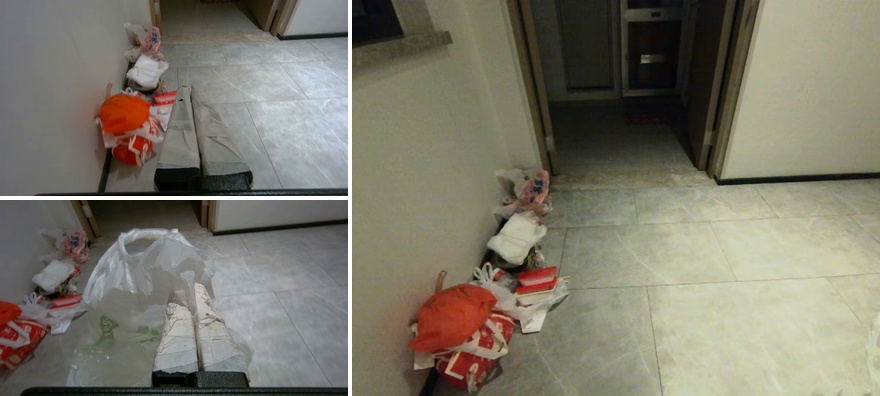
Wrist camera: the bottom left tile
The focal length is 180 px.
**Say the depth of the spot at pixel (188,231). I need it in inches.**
68.5 in

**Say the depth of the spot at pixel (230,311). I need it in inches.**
39.5 in

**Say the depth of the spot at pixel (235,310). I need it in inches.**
39.6 in

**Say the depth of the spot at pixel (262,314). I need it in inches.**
38.3 in

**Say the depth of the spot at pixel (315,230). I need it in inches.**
61.4 in

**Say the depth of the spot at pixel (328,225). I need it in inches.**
62.9 in

